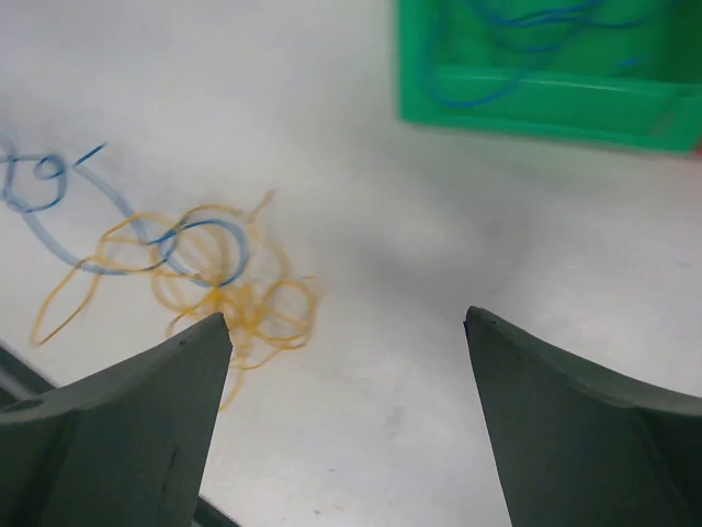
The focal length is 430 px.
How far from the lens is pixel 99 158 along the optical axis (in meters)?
0.277

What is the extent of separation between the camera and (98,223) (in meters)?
0.281

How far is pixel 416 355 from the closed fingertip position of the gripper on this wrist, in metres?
0.094

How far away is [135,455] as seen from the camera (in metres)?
0.084

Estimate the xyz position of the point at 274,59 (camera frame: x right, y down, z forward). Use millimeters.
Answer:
(-44, -118, 240)

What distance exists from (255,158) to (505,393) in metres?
0.192

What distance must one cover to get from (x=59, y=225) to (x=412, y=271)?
24.3 centimetres

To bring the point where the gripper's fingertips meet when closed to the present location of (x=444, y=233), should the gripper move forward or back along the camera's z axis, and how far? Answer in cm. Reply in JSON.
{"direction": "forward", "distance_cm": 7.3}

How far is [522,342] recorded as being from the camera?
10.9 cm

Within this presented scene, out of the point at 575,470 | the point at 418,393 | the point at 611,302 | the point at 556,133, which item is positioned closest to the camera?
the point at 575,470

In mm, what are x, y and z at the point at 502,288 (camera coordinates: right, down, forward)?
(76, 10, 217)

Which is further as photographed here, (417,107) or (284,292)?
(284,292)

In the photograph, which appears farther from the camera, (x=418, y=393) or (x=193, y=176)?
(x=193, y=176)

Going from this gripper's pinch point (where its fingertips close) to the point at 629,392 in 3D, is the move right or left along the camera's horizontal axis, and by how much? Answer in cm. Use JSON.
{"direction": "right", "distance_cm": 5.1}

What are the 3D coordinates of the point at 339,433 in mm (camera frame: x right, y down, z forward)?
(-7, 94, 247)

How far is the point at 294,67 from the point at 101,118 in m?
0.136

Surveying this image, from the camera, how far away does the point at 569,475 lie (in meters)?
0.081

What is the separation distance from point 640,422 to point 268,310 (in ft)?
0.696

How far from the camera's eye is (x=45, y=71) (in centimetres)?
28.4

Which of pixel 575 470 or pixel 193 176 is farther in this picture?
pixel 193 176

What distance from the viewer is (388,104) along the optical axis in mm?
225

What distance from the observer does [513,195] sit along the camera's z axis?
0.697ft

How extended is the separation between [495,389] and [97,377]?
102 millimetres

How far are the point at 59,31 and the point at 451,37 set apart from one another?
0.254 meters

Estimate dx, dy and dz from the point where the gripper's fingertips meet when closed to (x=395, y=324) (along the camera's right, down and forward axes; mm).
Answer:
(25, 12, 84)

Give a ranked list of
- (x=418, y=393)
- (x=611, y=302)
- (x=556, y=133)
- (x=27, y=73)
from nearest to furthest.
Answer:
(x=556, y=133), (x=611, y=302), (x=418, y=393), (x=27, y=73)

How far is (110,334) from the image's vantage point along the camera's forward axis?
0.937 ft
